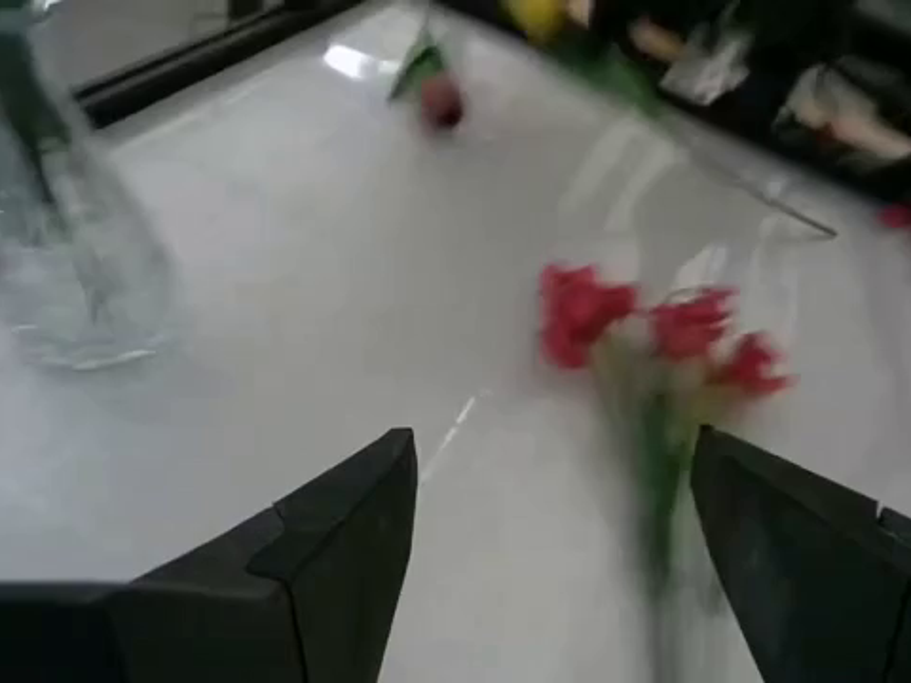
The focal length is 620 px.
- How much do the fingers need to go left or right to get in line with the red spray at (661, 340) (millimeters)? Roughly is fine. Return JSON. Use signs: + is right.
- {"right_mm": 75}
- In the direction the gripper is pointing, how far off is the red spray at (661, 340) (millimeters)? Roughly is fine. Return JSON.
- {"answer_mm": 218}
